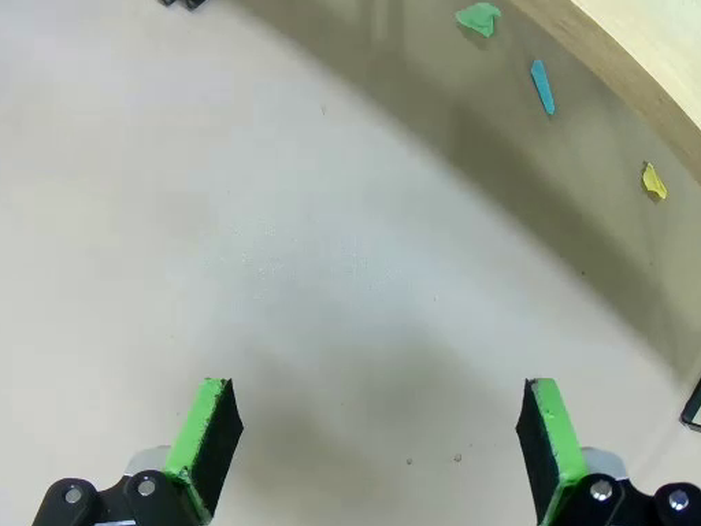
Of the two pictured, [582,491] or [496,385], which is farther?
[496,385]

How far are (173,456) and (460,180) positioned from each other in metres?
0.197

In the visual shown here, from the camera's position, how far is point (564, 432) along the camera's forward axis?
0.332 ft

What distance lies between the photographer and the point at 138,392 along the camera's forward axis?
229 millimetres

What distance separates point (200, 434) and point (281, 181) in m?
0.155

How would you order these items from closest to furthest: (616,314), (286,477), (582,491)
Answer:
(582,491)
(286,477)
(616,314)

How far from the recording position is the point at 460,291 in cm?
24.6

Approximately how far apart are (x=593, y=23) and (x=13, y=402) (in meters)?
0.303

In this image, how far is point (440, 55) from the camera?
0.254m

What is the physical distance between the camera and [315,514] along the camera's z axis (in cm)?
23.3

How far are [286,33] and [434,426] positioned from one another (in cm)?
22.2

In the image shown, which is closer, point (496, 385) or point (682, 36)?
point (682, 36)

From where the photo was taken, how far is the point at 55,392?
8.86 inches

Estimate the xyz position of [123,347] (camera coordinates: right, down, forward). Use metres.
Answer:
(-0.115, 0.042, 0.230)

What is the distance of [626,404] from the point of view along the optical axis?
250 millimetres

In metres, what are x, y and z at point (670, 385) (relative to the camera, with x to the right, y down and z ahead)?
(0.196, 0.075, 0.254)

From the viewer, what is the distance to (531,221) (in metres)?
0.252

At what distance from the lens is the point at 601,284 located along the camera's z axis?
25.3 cm

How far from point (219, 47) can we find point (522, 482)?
28.9cm

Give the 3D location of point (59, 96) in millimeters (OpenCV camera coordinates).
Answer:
(-164, -93, 234)

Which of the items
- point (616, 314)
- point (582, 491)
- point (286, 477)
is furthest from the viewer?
point (616, 314)

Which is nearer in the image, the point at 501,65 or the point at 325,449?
the point at 325,449

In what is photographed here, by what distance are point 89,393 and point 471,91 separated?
26.0 centimetres
